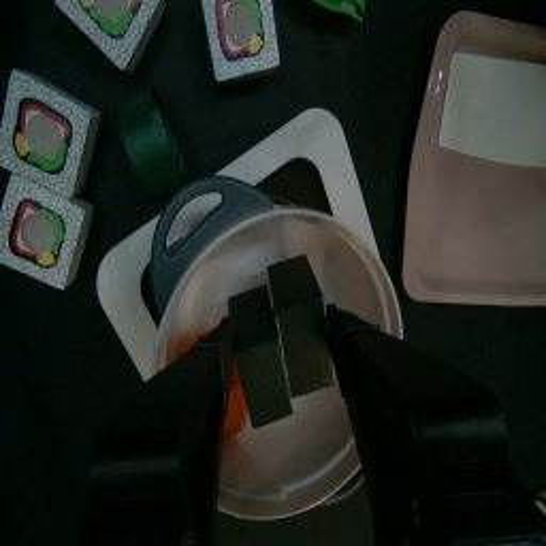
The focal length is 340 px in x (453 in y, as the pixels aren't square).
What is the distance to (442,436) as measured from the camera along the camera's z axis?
2.83 inches

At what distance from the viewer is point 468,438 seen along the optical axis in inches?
2.84

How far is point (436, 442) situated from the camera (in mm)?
72

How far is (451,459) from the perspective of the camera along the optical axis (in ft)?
0.236

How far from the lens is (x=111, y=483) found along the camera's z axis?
6.9 cm

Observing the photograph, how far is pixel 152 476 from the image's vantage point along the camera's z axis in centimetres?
6.9

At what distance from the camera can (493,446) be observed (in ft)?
0.238

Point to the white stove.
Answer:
[323,203]

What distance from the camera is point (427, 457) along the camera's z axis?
0.072 m
